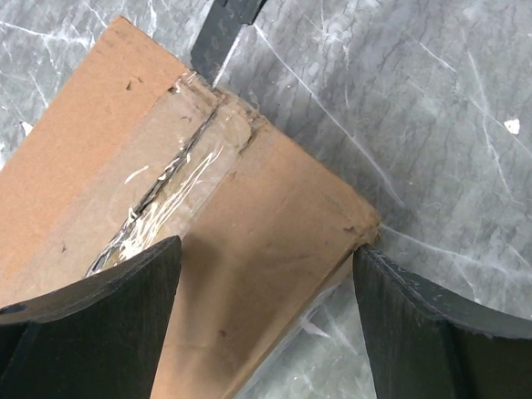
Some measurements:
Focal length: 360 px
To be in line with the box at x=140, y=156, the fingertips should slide 5.7 cm left.
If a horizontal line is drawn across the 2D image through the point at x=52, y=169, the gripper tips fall below it.
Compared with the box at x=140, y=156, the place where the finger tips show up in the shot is lower.
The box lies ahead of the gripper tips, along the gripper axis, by 3.7 cm.
